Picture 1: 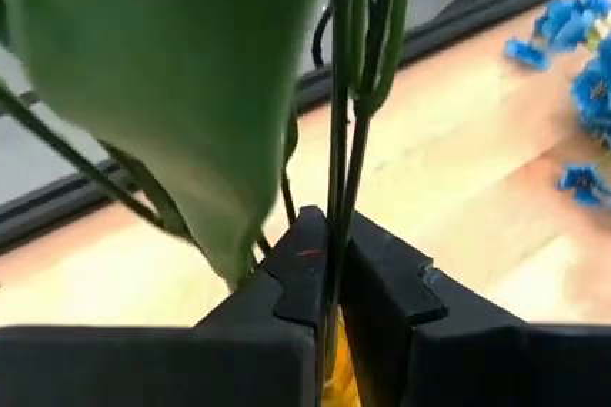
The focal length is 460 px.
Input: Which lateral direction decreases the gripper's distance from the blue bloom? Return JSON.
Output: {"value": "right"}
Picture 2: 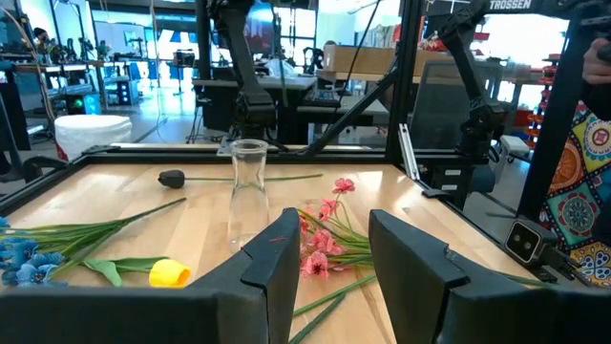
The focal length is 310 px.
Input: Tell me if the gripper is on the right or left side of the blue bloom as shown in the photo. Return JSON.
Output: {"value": "right"}
